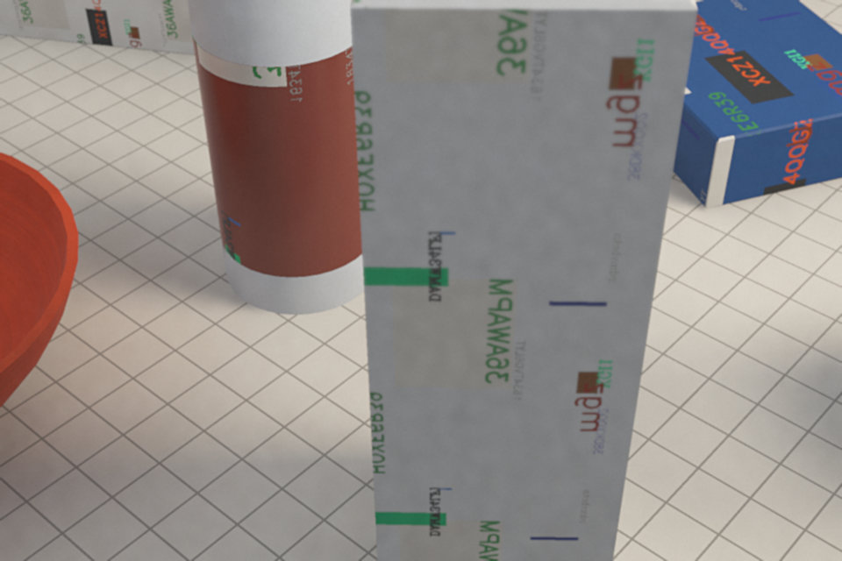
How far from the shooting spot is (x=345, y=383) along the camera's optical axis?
348 millimetres

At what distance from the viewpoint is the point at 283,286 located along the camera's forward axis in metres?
0.364

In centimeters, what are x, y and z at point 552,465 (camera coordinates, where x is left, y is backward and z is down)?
(-2.2, -19.9, 3.1)

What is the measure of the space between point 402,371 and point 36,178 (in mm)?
205

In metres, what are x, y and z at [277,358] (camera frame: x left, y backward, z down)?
(0.042, -0.356, 0.023)

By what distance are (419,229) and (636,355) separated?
4.0 cm

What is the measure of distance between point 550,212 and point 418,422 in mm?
46

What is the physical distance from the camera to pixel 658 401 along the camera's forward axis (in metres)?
0.342

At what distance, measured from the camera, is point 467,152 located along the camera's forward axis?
0.160 metres

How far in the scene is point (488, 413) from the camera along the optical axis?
0.628 feet

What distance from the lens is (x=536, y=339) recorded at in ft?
0.594

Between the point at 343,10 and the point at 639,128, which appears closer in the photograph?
the point at 639,128

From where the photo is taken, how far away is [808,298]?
0.375m

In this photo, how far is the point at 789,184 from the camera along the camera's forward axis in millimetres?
416

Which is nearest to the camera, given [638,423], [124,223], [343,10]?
[343,10]

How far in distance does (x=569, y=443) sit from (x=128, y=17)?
35.1cm

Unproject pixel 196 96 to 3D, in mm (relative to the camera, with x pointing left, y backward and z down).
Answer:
(87, -469, -71)

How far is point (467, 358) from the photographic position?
0.603ft

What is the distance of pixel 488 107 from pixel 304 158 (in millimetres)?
184

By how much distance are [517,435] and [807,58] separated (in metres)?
0.287

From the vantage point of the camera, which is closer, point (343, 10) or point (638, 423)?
point (343, 10)

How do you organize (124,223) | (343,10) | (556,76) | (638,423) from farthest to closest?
1. (124,223)
2. (638,423)
3. (343,10)
4. (556,76)
